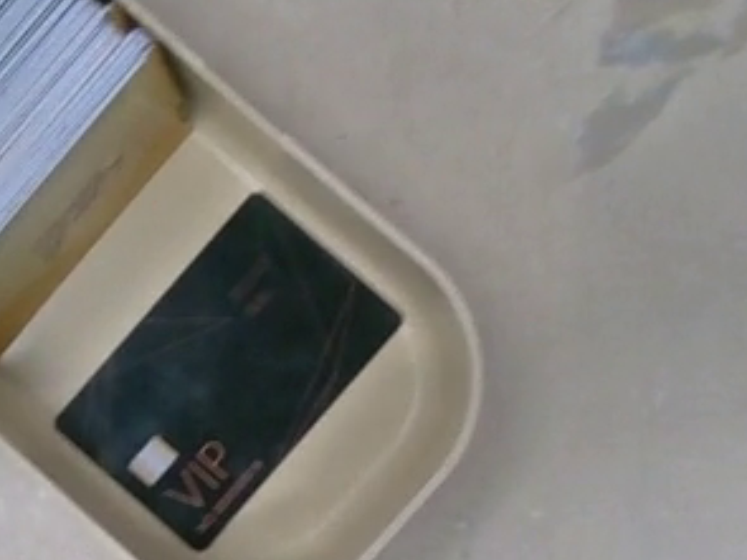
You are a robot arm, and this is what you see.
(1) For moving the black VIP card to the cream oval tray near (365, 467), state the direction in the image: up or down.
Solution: Down.
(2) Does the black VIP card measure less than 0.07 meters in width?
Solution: Yes.
